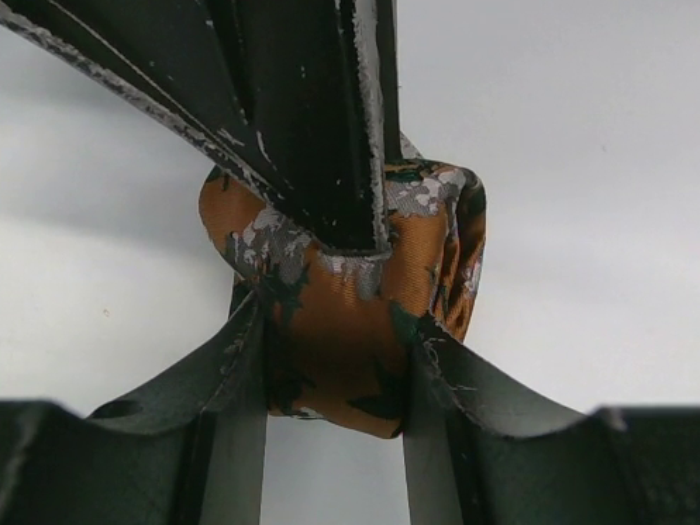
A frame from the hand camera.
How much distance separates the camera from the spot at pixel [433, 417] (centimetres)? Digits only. 9.2
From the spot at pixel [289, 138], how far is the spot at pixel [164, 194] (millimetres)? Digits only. 105
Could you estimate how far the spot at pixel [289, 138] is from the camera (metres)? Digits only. 0.095
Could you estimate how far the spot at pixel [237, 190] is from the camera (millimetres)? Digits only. 128
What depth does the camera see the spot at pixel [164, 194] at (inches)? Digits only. 7.3
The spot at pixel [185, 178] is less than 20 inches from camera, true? yes
